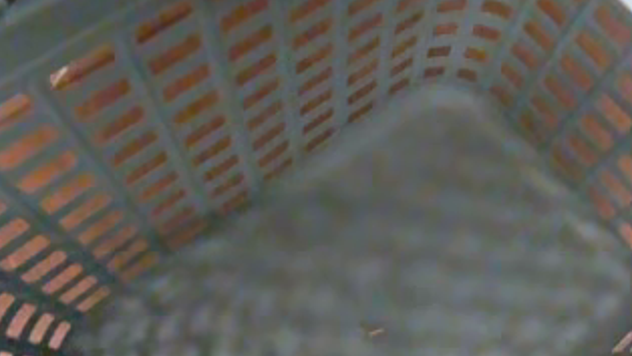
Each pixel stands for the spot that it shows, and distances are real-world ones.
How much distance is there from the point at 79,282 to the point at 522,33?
307 mm

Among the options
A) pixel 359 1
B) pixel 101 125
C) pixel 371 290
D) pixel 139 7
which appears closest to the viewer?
pixel 139 7

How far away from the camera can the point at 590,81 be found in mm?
382

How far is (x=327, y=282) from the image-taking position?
443 millimetres

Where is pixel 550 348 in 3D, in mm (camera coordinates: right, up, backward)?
(160, -116, -425)

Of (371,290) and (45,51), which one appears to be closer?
(45,51)

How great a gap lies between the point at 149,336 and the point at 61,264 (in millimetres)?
91

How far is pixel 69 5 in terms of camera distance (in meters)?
0.238

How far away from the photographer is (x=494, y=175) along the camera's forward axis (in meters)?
0.469

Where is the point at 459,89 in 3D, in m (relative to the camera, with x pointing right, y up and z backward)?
(0.107, 0.065, -0.481)

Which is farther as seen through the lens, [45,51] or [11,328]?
[11,328]

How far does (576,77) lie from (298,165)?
0.190 m

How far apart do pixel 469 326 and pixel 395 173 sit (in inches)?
4.74

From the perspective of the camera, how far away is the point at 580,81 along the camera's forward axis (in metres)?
0.388

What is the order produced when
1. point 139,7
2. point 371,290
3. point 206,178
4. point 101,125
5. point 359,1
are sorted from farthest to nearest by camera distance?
point 371,290, point 206,178, point 359,1, point 101,125, point 139,7

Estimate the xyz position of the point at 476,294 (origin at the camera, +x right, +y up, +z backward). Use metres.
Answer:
(0.111, -0.081, -0.439)

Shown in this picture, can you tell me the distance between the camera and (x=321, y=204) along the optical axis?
46.3 centimetres

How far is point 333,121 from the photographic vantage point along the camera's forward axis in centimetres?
44.4

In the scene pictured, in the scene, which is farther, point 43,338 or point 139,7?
point 43,338

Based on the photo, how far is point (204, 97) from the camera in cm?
34.0

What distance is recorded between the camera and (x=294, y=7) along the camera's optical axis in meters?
0.322

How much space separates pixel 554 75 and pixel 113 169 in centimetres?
26.5

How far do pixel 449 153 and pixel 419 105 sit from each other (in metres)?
0.042
